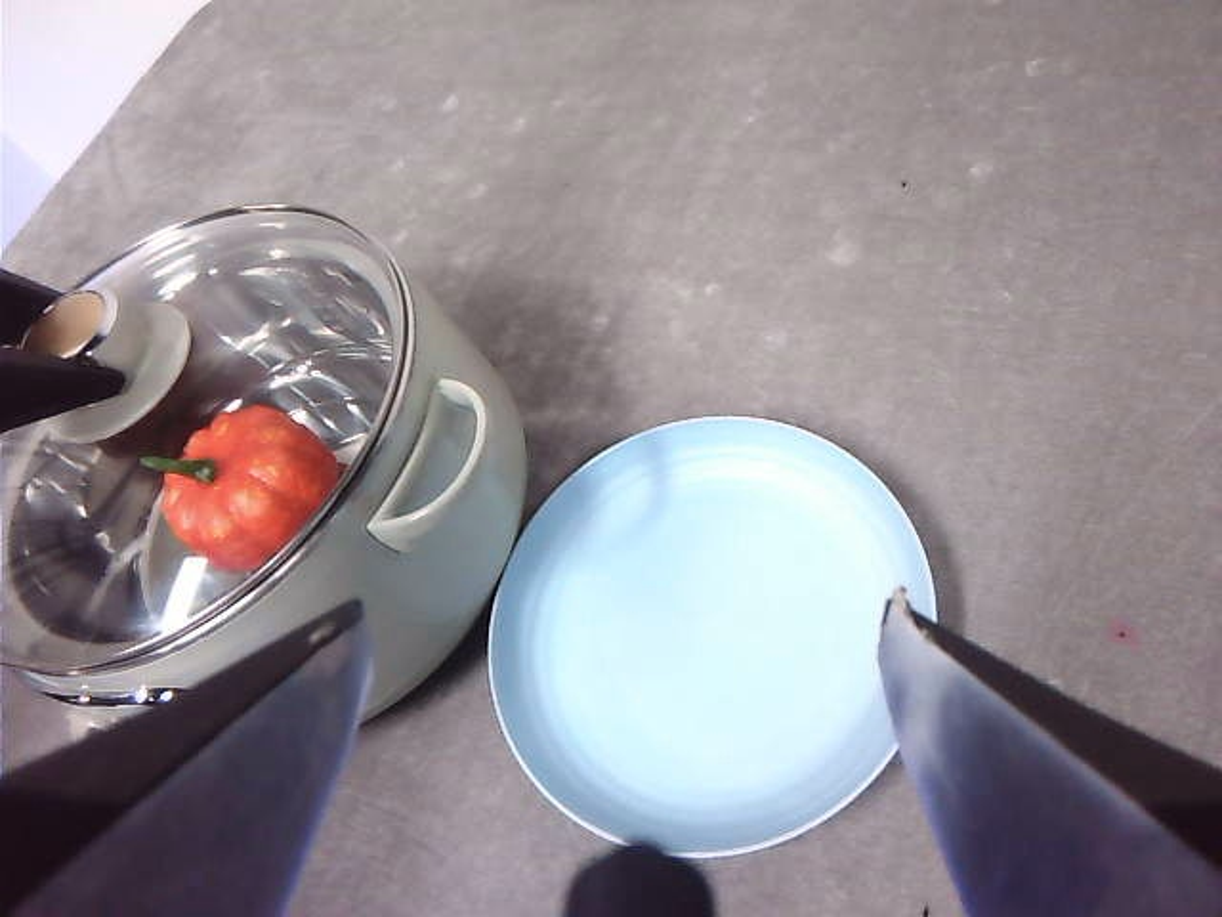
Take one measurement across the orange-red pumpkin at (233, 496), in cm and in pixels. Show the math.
True size ~ 7.6 cm
Edges: (187, 549), (299, 423)
Size in the image = sqrt((299 - 187)**2 + (549 - 423)**2) = 169 px
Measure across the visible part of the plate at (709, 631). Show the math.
True size ~ 19.3 cm
Edges: (649, 839), (767, 420)
Size in the image = sqrt((767 - 649)**2 + (839 - 420)**2) = 435 px
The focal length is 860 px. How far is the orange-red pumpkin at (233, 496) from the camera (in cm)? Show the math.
Depth = focal length * true size / size in the image = 860 * 7.6 / 169 = 38.7 cm
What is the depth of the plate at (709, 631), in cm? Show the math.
Depth = focal length * true size / size in the image = 860 * 19.3 / 435 = 38.2 cm
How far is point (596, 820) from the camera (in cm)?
35.4
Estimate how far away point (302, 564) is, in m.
0.324
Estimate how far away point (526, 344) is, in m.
0.527
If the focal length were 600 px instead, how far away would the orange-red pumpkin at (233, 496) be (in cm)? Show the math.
Depth = focal length * true size / size in the image = 600 * 7.6 / 169 = 27.0 cm
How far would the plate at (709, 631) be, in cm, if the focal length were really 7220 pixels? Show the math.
Depth = focal length * true size / size in the image = 7220 * 19.3 / 435 = 320.3 cm
